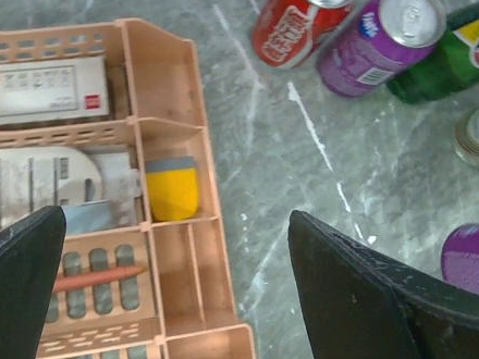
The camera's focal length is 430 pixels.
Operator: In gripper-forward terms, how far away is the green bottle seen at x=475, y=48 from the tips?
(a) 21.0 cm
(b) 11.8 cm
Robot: a
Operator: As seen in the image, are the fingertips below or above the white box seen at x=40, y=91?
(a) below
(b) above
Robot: a
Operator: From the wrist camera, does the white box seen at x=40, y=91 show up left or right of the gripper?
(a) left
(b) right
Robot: a
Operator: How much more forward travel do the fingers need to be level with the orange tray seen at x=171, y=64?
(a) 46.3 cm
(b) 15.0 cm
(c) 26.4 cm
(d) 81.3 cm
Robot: c
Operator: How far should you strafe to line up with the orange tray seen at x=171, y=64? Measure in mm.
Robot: 13 mm to the left
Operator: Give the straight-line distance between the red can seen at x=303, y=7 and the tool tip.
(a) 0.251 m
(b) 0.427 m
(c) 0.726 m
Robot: a
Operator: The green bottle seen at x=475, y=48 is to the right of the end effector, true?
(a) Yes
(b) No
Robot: a
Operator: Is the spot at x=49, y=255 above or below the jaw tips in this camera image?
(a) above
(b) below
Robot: b
